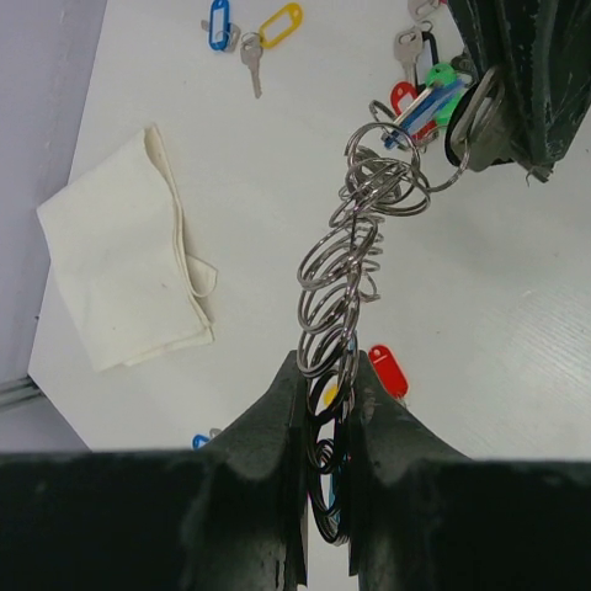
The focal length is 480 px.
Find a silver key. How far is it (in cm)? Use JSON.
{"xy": [409, 43], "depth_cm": 36.0}
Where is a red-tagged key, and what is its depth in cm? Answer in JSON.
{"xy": [393, 372], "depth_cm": 40.8}
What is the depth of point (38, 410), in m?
0.772
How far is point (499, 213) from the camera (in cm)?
34.8
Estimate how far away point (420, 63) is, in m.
0.360
